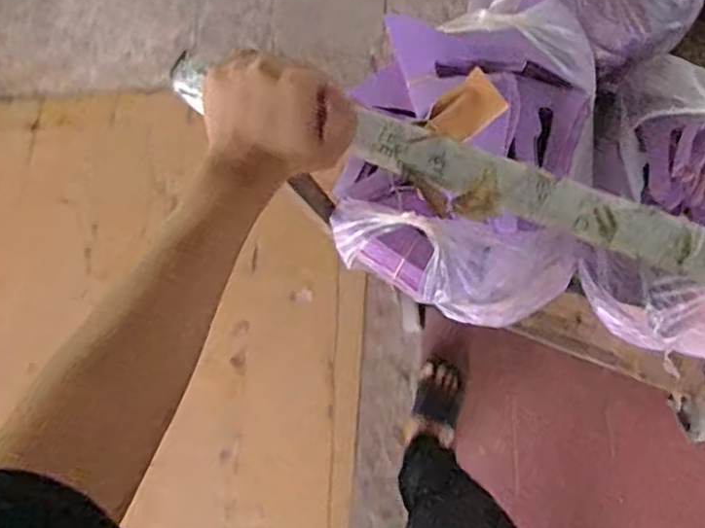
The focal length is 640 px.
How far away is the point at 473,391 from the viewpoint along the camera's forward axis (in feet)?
5.039

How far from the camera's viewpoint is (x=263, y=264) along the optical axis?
1685 millimetres

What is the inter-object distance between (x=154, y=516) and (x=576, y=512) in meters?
0.910

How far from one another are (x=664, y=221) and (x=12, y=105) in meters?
1.930

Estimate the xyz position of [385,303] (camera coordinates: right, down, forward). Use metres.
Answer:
(0.086, 0.089, 1.557)

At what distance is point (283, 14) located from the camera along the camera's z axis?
5.840 ft

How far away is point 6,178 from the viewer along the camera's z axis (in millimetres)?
1879

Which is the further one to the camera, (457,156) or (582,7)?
(582,7)

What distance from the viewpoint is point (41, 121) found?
189.2 centimetres

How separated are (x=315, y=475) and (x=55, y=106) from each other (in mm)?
1211

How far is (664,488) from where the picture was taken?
1.330m

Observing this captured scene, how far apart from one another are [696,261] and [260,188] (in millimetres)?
310

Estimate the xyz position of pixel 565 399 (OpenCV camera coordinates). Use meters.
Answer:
(0.492, 0.308, 1.462)

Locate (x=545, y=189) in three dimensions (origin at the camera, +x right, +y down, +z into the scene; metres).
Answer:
(0.136, -0.052, 0.430)

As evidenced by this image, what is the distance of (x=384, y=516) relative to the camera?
1.428 meters

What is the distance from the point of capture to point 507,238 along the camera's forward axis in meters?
0.803

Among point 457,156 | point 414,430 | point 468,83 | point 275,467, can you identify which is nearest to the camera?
point 457,156

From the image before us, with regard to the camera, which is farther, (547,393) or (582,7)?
(547,393)

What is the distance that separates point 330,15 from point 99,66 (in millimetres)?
655

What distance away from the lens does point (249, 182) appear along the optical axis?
47.2 centimetres

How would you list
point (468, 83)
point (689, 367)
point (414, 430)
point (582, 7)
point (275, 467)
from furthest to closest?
1. point (275, 467)
2. point (414, 430)
3. point (689, 367)
4. point (582, 7)
5. point (468, 83)

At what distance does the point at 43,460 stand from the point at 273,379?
1192 mm
